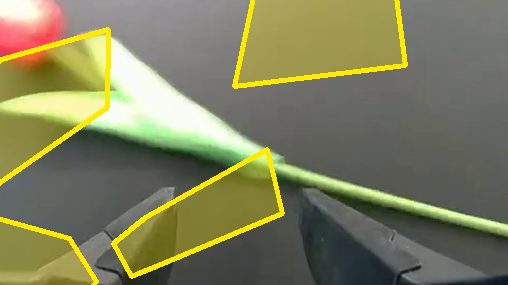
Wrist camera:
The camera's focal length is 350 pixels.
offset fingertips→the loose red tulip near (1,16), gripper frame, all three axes Left: 9 cm; up: 6 cm; forward: 5 cm.
